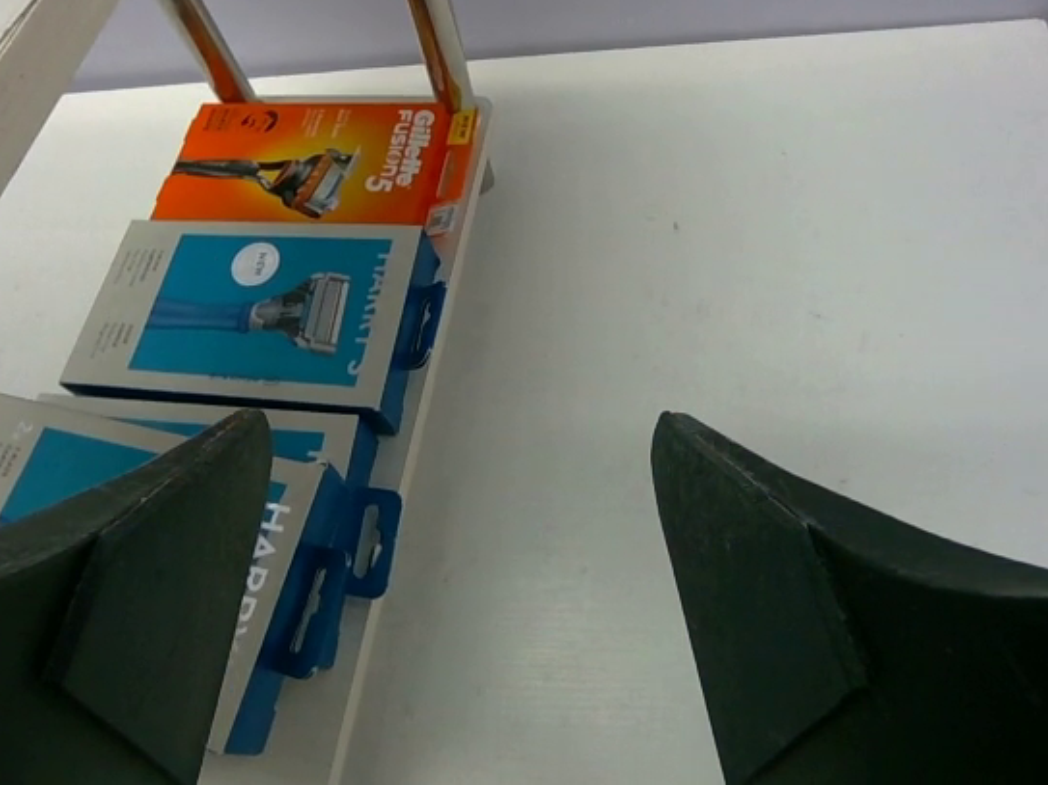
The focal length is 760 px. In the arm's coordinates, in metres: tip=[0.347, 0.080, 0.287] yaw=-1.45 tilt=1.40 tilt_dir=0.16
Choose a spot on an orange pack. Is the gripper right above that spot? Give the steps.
Orange pack: pixel (321, 159)
Going straight down, the gripper lands at: (571, 629)
Error right in the image ≈ -0.127 m
Error up in the image ≈ 0.266 m
Image right, in the arm's axes = (cos(yaw), sin(yaw)) = (cos(-1.45), sin(-1.45)) = (0.121, -0.993)
Image up, in the arm's axes = (-sin(yaw), cos(yaw)) = (0.993, 0.121)
Move = error right × image right + error up × image up = -0.127 × (0.121, -0.993) + 0.266 × (0.993, 0.121) = (0.249, 0.158) m
Target = tip + move = (0.347, 0.080) + (0.249, 0.158) = (0.596, 0.238) m
Length of the move = √(0.249² + 0.158²) = 0.295 m
Lined up (within 0.02 m)? 0.295 ≥ 0.02, so no
